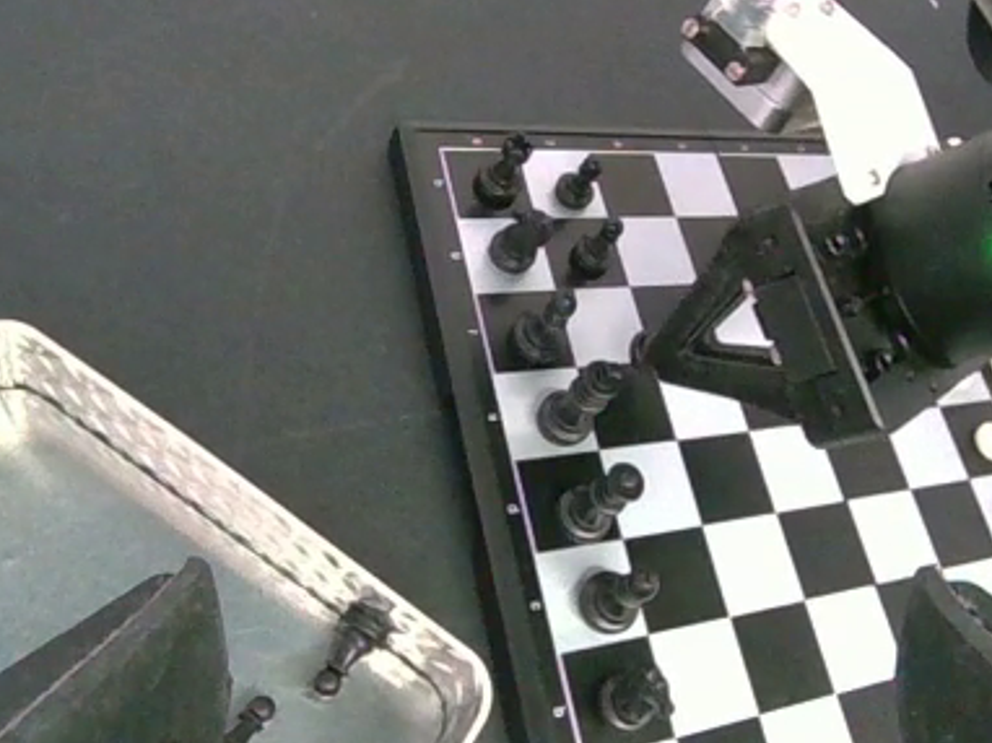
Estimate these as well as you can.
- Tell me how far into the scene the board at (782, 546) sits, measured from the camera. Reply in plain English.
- It's about 361 mm away.
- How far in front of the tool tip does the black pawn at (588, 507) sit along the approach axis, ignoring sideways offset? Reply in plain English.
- The black pawn at (588, 507) is 192 mm ahead.
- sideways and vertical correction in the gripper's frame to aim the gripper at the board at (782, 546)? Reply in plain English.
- It's 75 mm right and 169 mm down.
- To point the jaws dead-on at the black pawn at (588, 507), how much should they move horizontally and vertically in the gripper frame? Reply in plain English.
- Go 5 mm right and 135 mm down.
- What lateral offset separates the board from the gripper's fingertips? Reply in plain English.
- Something like 75 mm right.
